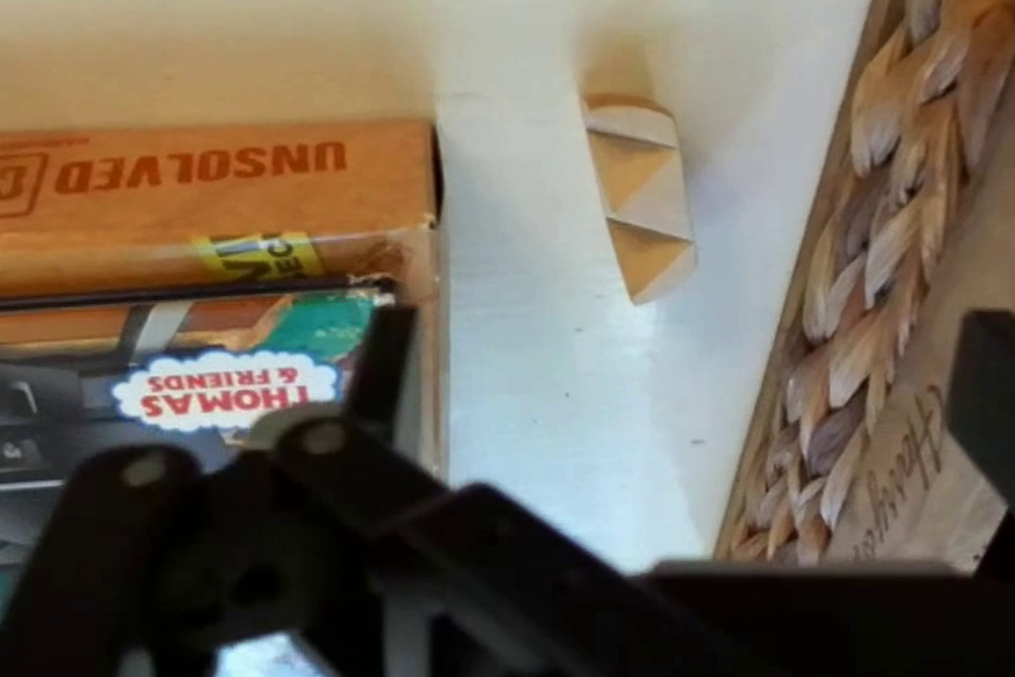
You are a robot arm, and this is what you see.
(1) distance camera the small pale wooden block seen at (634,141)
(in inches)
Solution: 11.2 inches
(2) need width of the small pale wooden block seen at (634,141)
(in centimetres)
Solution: 2.3 centimetres
